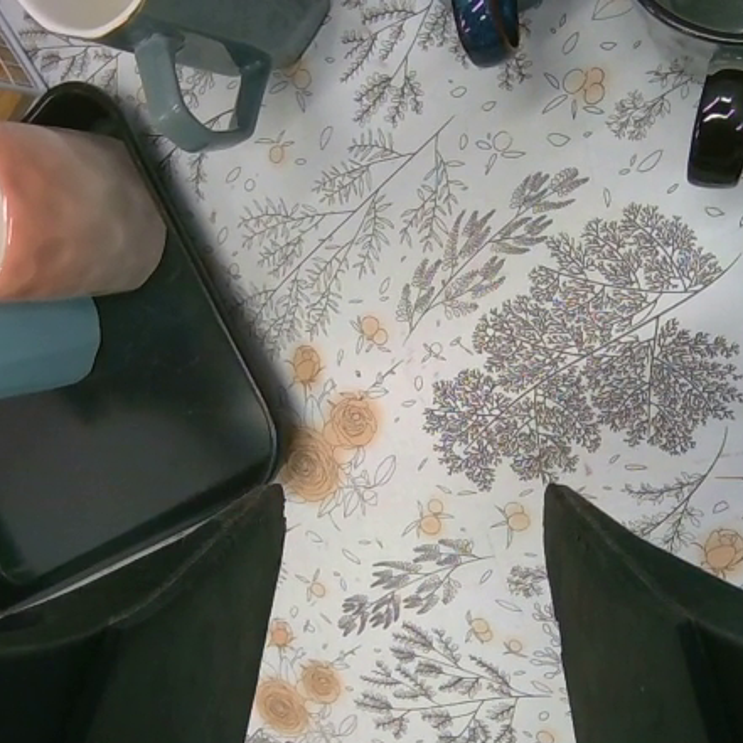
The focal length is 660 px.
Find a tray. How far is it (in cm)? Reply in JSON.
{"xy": [37, 489], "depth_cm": 46.6}
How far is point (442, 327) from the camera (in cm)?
31.6
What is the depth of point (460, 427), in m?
0.33
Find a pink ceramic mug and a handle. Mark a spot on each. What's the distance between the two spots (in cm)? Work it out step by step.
Pink ceramic mug: at (22, 211), depth ≈ 29.1 cm
Handle: at (726, 117), depth ≈ 18.3 cm
Gap in the image plane ≈ 26.2 cm
Depth gap = 29.1 - 18.3 = 10.8 cm
Straight-line distance = √(gap in the image plane² + depth gap²) = √(26.2² + 10.8²) = 28.3 cm
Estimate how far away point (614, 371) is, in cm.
28.9
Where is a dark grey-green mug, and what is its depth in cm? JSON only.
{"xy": [228, 37], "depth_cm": 25.2}
